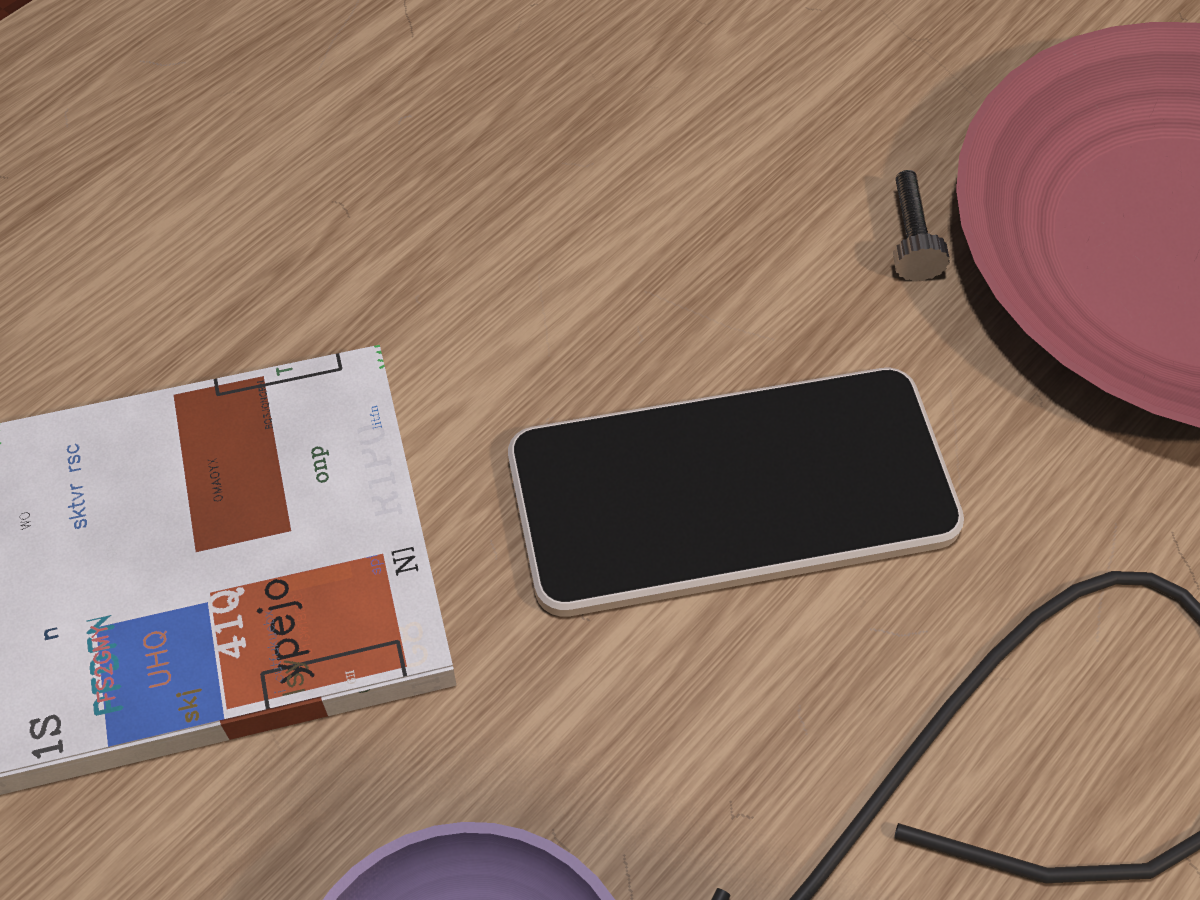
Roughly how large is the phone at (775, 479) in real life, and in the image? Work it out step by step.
True span ≈ 14.0 cm
Edges: (522, 526), (939, 450)
Apparent span = √((939 - 522)² + (526 - 450)²) = 424 px
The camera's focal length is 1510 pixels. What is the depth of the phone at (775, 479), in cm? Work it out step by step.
Distance = focal length × true span / apparent span = 1510 × 14.0 / 424 = 49.9 cm
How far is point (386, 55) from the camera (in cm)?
59.8
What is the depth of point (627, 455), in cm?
49.6
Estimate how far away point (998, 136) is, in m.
0.553
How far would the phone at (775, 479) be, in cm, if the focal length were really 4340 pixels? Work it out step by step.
Distance = focal length × true span / apparent span = 4340 × 14.0 / 424 = 143.3 cm
